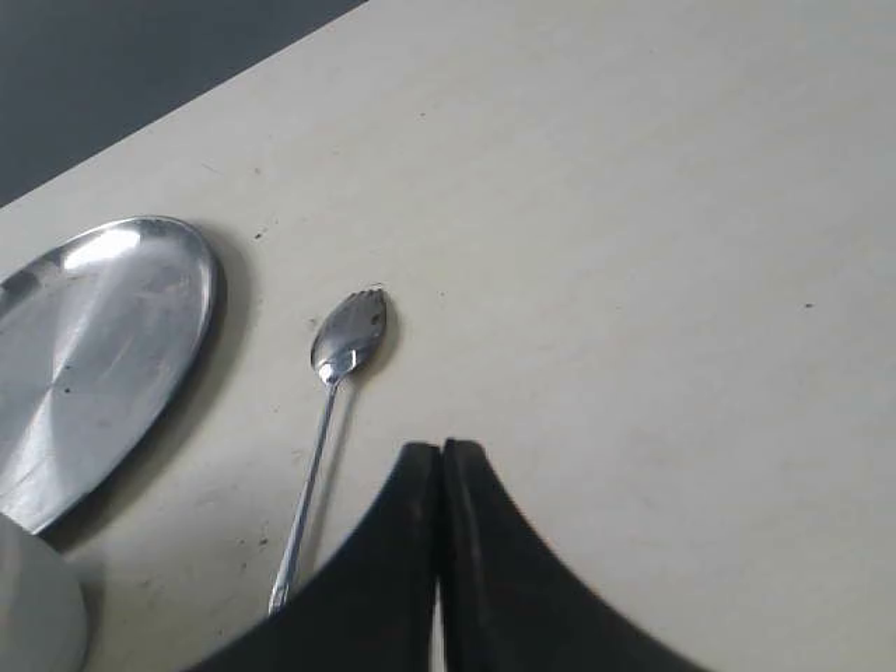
[request] Tell me whether the jaws would still fall short of the silver spoon once pushed 15 cm along their axis. Return JSON.
[reply] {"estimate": true}
[request] Give the horizontal offset in the image from the fingertips to the silver spoon. (Unit: cm) Return JSON. Use signs: + is right.
[reply] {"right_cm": -4.4}
